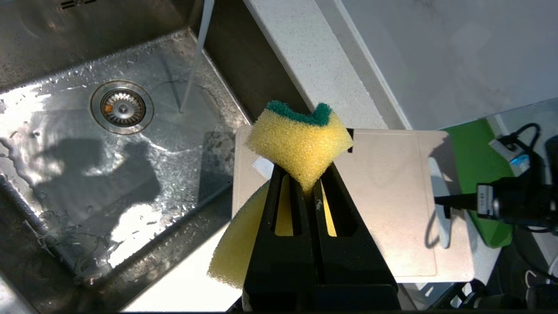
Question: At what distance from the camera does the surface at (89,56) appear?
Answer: Approximately 536 millimetres.

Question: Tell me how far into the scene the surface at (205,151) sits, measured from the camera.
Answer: Approximately 646 millimetres.

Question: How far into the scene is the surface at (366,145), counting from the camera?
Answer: Approximately 288 millimetres.

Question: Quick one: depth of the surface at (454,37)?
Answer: Approximately 490 millimetres.

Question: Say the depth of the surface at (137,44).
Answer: Approximately 598 millimetres.

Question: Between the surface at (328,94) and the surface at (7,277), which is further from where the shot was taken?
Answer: The surface at (328,94).

